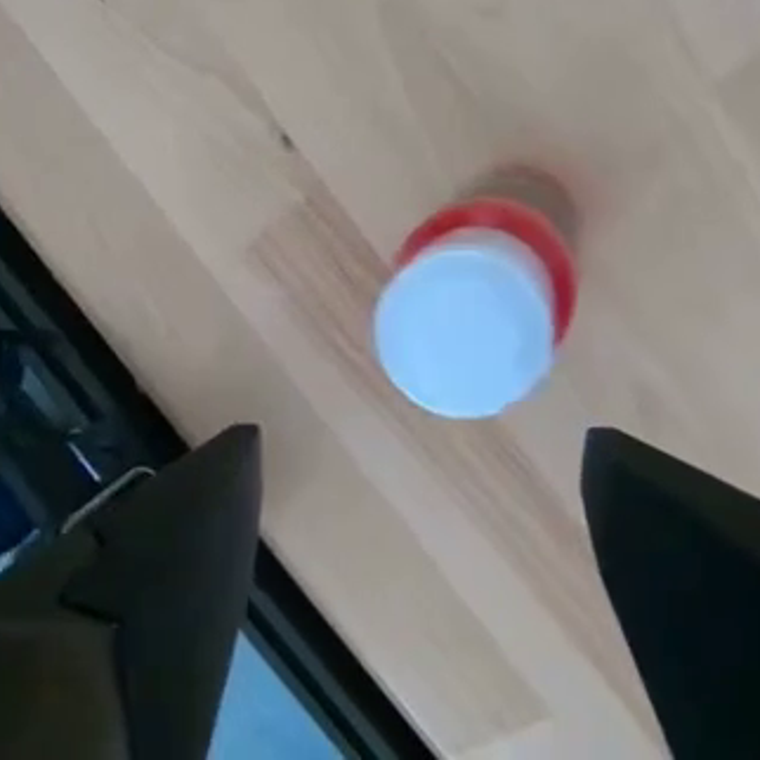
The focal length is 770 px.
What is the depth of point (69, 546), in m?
0.070
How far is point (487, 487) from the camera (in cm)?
23.3
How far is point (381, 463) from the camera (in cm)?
24.1
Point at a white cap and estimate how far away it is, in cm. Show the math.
Position in the image: (463, 326)
Edge pixels: (408, 263), (532, 387)
Size in the image = sqrt((532 - 408)**2 + (387 - 263)**2) = 175 px
True size ~ 2.7 cm
Distance = focal length * true size / size in the image = 770 * 2.7 / 175 = 11.9 cm
